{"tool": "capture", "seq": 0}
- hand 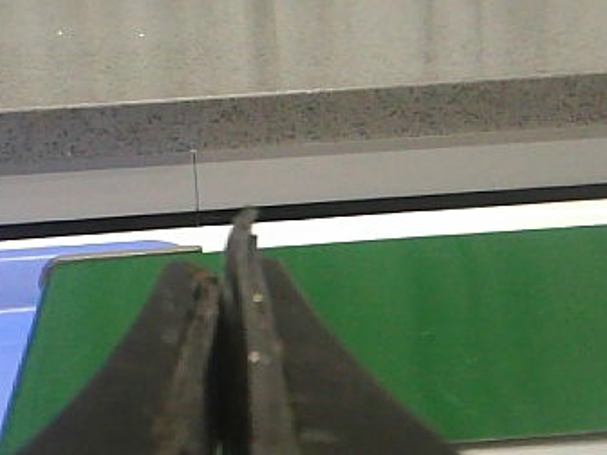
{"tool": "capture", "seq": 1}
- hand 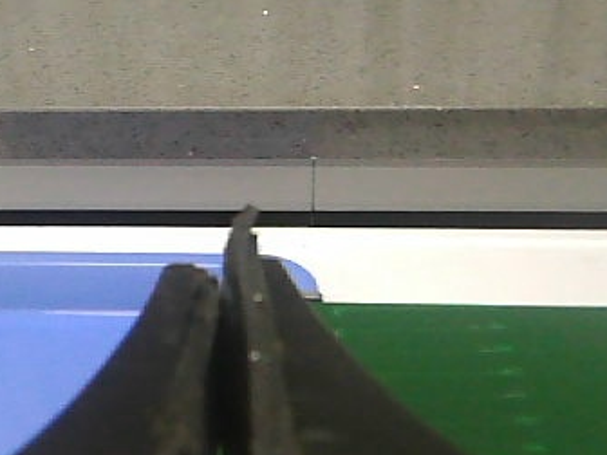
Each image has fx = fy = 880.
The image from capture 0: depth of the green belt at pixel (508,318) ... 15 inches
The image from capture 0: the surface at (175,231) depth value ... 25 inches
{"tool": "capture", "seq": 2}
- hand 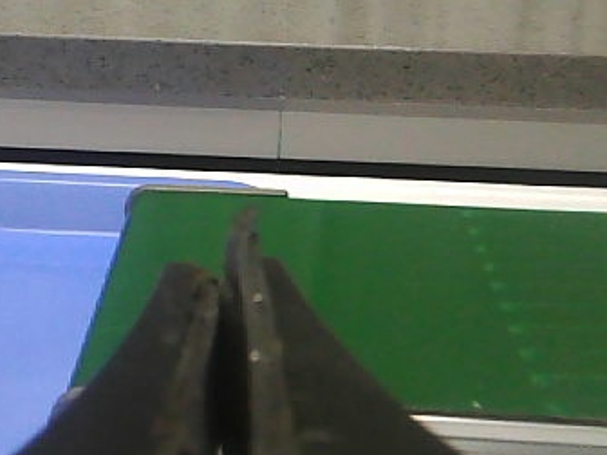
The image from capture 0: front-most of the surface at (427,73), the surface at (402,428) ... The surface at (402,428)
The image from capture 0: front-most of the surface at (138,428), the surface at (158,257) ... The surface at (138,428)
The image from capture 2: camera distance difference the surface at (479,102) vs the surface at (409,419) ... 21 inches
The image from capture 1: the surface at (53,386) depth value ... 19 inches
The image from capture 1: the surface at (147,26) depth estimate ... 28 inches
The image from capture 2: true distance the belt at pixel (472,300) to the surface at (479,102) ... 10 inches
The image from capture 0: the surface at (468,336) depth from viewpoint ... 15 inches
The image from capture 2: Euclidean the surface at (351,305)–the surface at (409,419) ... 11 inches
